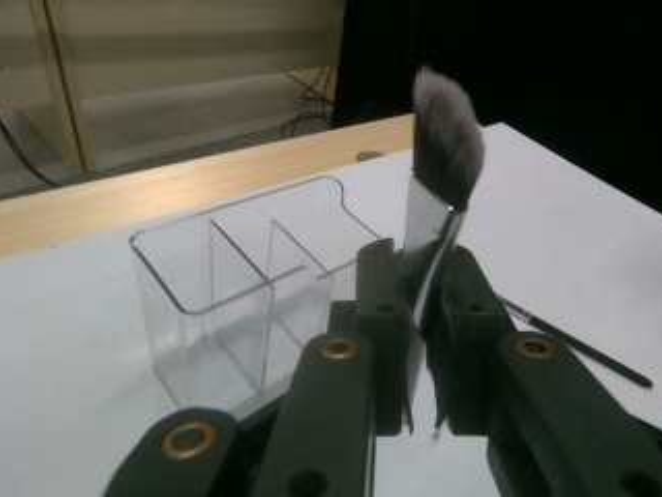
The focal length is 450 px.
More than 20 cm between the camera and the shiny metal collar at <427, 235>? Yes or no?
no
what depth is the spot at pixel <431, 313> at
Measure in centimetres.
8.6 cm
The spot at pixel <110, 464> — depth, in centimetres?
23.8 cm
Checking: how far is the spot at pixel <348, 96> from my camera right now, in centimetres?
152.2 cm
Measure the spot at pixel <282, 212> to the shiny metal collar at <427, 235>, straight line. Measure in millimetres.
204 mm
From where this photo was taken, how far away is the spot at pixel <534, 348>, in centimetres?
6.8 cm
